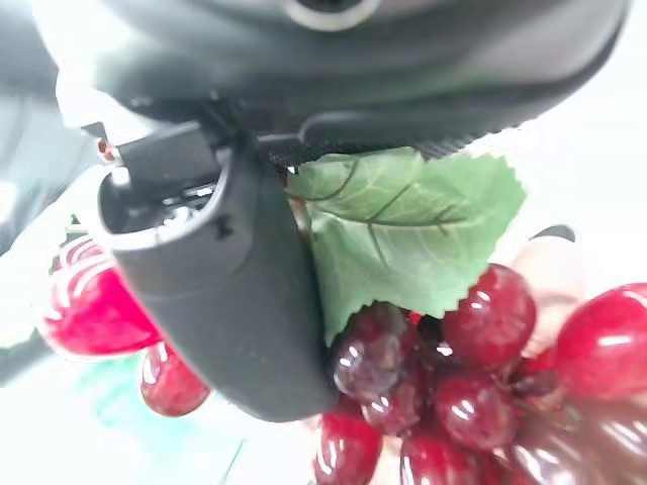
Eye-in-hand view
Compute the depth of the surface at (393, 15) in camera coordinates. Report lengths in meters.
0.036 m
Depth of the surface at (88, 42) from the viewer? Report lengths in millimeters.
38 mm
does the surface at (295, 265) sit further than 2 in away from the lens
yes
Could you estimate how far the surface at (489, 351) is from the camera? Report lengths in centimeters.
8.0 cm
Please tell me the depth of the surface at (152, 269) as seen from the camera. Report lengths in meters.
0.051 m
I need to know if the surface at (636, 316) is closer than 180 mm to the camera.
yes
